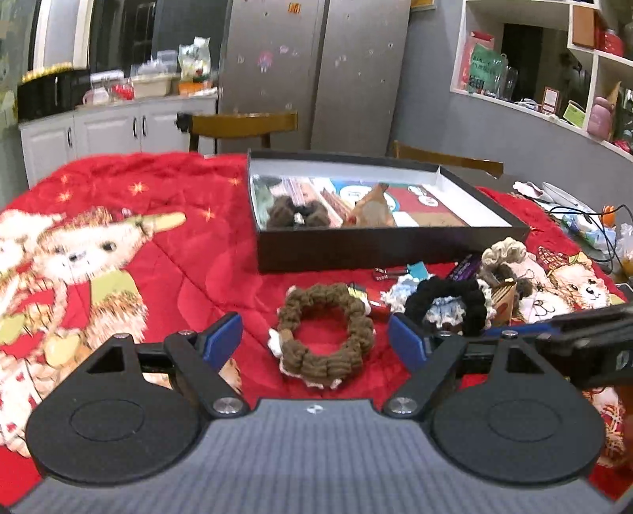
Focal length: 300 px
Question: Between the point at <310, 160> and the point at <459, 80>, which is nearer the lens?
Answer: point at <310, 160>

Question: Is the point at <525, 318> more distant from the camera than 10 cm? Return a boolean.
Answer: True

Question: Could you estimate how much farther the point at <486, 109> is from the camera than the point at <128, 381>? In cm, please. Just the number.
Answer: 96.0

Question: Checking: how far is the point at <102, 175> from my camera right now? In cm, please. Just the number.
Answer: 36.0

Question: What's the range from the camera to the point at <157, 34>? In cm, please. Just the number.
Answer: 141.1

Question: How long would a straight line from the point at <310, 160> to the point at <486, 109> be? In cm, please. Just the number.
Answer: 106.9

